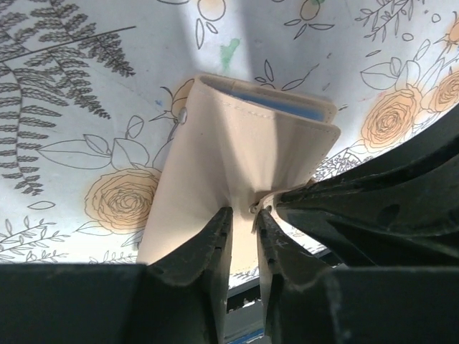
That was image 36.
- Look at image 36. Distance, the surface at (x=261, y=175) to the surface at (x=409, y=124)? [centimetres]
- approx 10.6 centimetres
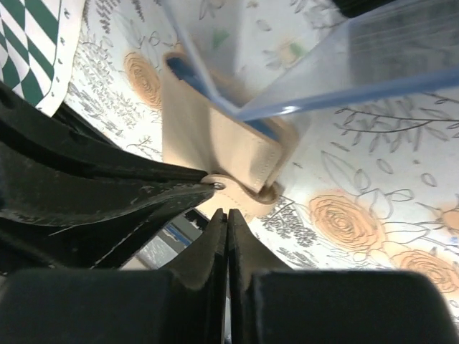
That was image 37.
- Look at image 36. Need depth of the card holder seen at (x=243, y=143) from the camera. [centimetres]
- Around 12.5 centimetres.
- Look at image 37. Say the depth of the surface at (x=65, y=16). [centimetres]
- Approximately 21.6 centimetres.
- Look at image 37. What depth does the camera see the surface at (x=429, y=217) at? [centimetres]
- It's roughly 12.1 centimetres from the lens.
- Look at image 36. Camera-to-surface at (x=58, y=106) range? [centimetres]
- That's 11.1 centimetres.
